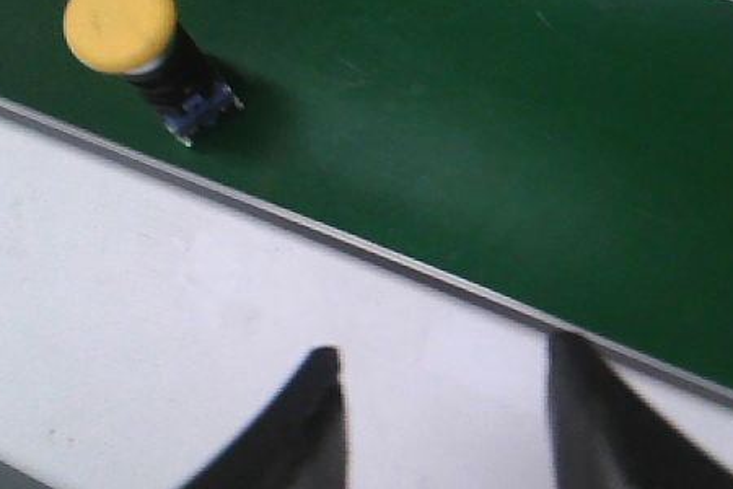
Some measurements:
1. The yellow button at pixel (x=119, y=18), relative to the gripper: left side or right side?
left
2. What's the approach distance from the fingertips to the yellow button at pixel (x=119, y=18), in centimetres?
15.8 cm
